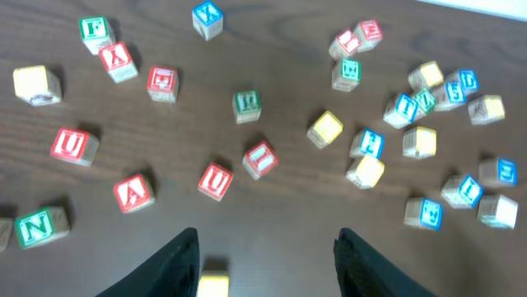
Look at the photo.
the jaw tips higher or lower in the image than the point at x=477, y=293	higher
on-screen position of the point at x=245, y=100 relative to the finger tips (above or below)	above
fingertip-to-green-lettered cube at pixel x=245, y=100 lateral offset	2.4 cm to the left
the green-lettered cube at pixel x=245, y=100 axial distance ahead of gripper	25.3 cm
